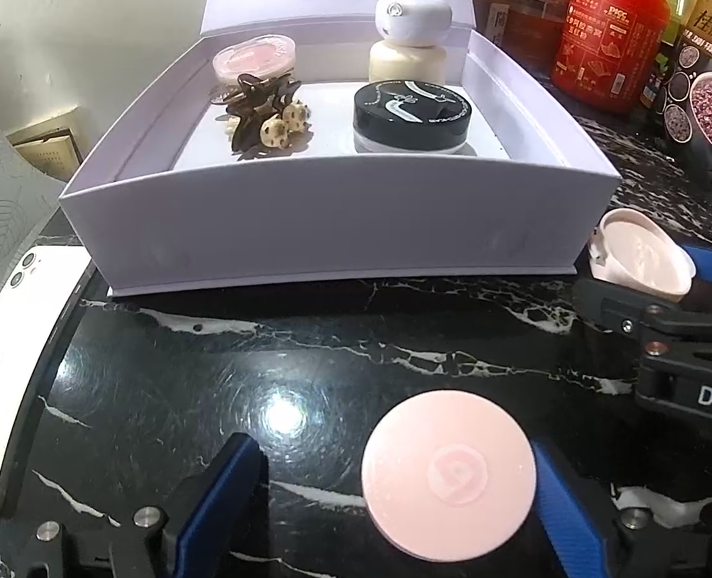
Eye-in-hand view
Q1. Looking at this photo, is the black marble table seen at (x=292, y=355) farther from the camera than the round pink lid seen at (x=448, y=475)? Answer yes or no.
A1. yes

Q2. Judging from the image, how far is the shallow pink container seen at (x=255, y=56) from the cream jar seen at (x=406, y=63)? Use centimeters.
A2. around 9.8 cm

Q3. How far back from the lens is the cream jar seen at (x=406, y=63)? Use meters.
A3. around 0.218 m

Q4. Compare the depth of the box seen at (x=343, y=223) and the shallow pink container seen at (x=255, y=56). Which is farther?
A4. the shallow pink container

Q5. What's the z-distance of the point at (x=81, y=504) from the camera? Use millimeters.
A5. around 101 mm

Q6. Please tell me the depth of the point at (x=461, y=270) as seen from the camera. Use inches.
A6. around 6.4 in

